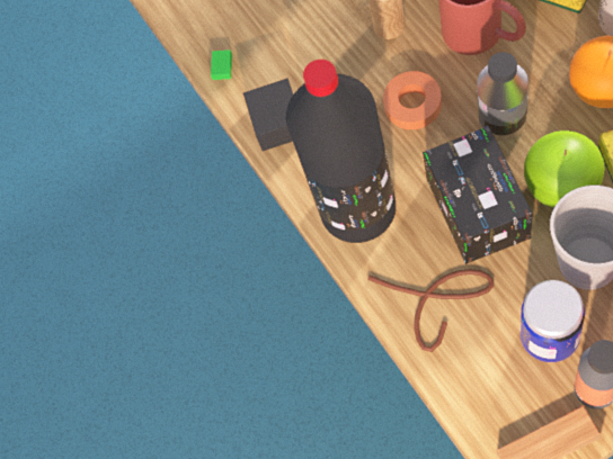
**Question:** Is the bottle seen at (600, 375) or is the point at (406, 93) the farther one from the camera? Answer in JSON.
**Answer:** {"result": "point at (406, 93)"}

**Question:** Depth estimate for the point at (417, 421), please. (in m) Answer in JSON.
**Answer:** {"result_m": 2.1}

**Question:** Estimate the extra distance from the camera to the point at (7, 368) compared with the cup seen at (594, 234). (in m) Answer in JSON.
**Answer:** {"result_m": 0.9}

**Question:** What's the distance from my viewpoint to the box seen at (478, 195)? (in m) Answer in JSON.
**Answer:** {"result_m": 1.3}

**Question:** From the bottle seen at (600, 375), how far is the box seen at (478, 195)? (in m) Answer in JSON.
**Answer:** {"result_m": 0.2}

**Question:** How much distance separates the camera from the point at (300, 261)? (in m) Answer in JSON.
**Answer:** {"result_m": 2.2}

